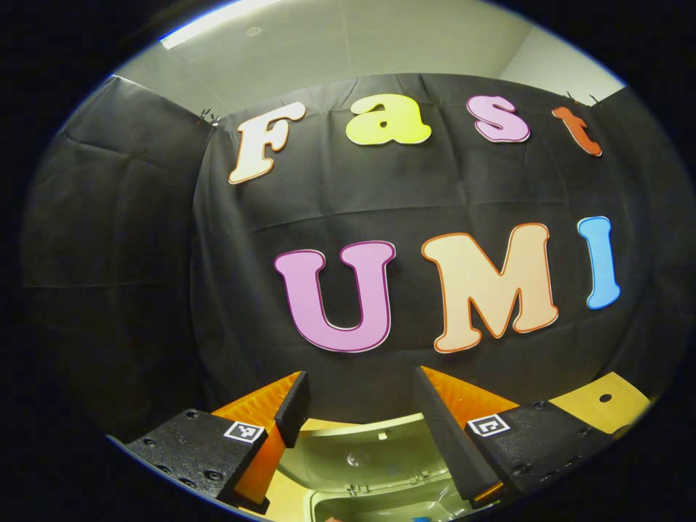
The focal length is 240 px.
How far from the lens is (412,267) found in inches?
18.86

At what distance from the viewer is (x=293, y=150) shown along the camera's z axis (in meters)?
0.566

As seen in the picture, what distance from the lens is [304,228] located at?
1.762 ft

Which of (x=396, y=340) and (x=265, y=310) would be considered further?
(x=265, y=310)

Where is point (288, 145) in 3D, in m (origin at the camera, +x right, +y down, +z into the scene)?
(-0.172, -0.374, 0.572)

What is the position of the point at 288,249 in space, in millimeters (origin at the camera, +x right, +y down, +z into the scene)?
(-143, -33, 548)

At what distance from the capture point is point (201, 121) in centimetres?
60.6

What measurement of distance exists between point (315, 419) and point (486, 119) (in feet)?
3.700

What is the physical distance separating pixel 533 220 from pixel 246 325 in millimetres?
817

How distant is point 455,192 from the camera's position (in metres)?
0.469

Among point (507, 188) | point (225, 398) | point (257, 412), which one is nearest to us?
point (257, 412)

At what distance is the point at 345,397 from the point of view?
0.515m

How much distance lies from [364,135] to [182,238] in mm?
660

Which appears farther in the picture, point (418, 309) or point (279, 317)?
point (279, 317)

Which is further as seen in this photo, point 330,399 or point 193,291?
point 193,291

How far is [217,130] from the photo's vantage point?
0.668m

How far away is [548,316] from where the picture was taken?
0.391 m

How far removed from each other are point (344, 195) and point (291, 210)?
138 mm

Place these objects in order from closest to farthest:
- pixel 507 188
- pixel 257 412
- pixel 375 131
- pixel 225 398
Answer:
1. pixel 257 412
2. pixel 507 188
3. pixel 375 131
4. pixel 225 398

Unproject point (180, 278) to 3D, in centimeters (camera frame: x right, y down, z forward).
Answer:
(-54.7, 5.9, 61.4)

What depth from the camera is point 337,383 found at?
1.704ft

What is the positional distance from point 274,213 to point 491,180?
551mm

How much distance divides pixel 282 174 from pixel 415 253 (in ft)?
1.355
